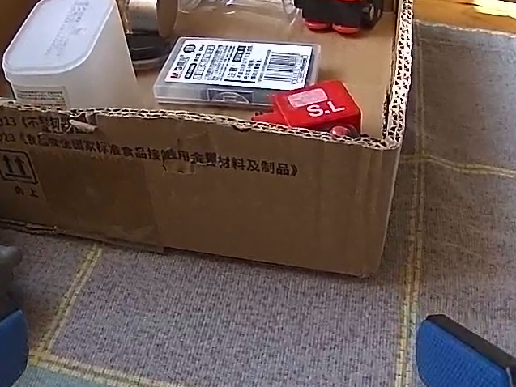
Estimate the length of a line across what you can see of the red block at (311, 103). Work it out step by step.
Real size ≈ 4.2 cm
Edge pixels: (273, 100), (360, 109)
Size in pixels = √((360 - 273)² + (109 - 100)²) = 87 px
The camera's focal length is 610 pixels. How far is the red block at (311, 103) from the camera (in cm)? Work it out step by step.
Depth = focal length · real size / size in pixels = 610 · 4.2 / 87 = 29.4 cm
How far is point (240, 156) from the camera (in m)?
0.227
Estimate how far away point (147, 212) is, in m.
0.262
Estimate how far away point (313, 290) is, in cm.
26.1
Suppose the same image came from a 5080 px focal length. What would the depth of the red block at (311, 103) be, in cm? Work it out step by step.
Depth = focal length · real size / size in pixels = 5080 · 4.2 / 87 = 245.2 cm
